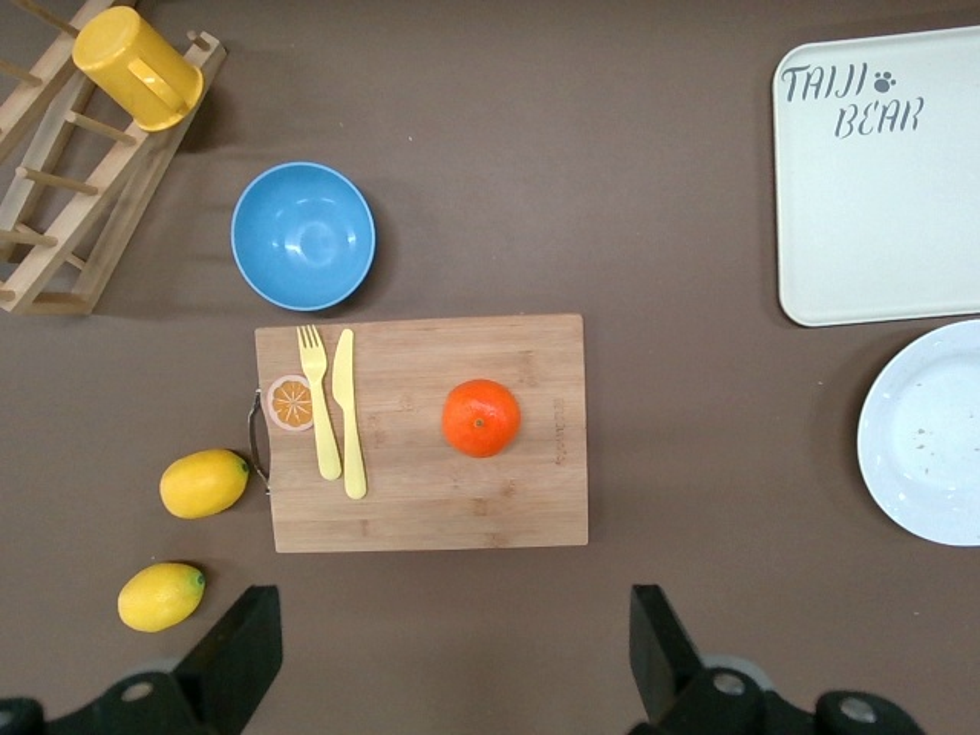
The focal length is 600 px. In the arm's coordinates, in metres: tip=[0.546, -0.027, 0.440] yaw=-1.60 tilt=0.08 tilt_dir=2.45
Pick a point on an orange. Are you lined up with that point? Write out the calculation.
Orange: pixel (481, 412)
Going straight down, the gripper lands at: (505, 372)
Error right in the picture ≈ -0.020 m
Error up in the picture ≈ -0.029 m
Picture right, in the arm's axes = (cos(yaw), sin(yaw)) = (cos(-1.60), sin(-1.60)) = (-0.029, -1.000)
Picture up, in the arm's axes = (-sin(yaw), cos(yaw)) = (1.000, -0.029)
Move = error right × picture right + error up × picture up = -0.020 × (-0.029, -1.000) + (-0.029) × (1.000, -0.029) = (-0.028, 0.021) m
Goal = tip + move = (0.546, -0.027) + (-0.028, 0.021) = (0.518, -0.006) m
Distance to move = √((-0.028)² + 0.021²) = 0.035 m
Lined up (within 0.02 m)? 0.035 ≥ 0.02, so no
